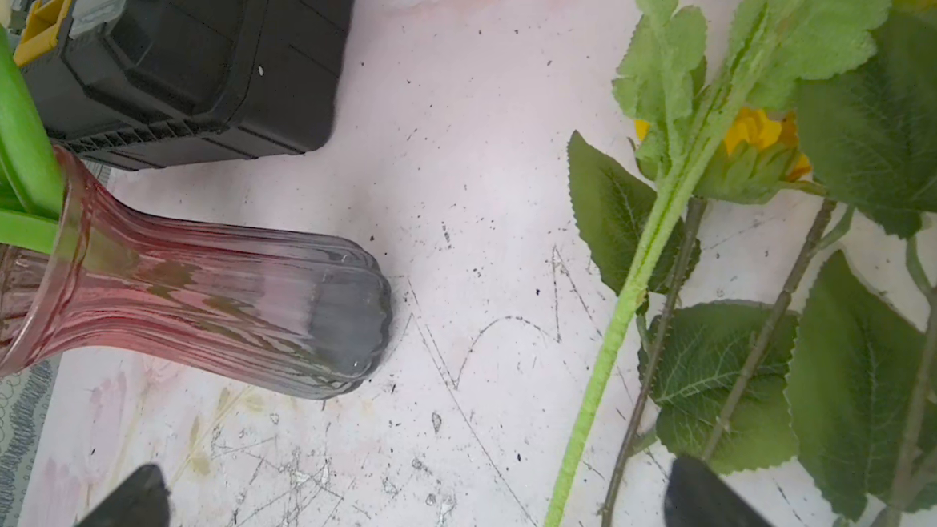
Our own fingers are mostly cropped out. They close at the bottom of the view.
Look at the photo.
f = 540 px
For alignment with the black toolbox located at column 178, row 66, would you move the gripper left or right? left
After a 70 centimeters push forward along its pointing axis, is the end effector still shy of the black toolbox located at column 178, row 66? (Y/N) N
